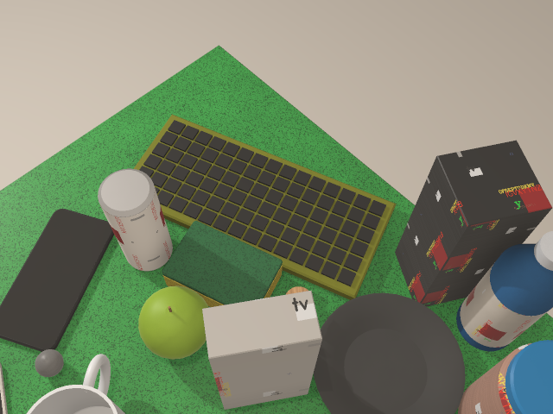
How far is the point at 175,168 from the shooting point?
71.8 cm

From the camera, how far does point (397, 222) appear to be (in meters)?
0.705

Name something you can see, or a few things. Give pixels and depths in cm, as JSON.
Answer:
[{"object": "phone", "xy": [52, 280], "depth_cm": 65.5}, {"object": "box", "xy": [263, 348], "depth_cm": 44.0}, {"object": "sponge", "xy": [221, 267], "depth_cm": 63.5}]

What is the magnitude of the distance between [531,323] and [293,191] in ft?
0.953

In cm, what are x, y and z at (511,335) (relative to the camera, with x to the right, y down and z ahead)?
(22.9, 12.6, 58.5)

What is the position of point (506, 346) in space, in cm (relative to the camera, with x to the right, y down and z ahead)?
(24.3, 14.7, 63.4)

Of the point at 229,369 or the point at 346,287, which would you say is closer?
the point at 229,369

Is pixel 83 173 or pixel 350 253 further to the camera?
pixel 83 173

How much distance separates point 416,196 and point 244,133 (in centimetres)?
102.0

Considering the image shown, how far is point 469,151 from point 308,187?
232 mm

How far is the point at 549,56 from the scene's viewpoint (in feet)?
6.409

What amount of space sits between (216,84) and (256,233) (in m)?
0.238

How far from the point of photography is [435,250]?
0.563 meters

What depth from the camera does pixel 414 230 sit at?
1.995ft

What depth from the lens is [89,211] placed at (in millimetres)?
707

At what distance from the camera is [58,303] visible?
2.107ft

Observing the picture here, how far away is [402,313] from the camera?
0.636m

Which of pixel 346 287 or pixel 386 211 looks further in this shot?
pixel 386 211
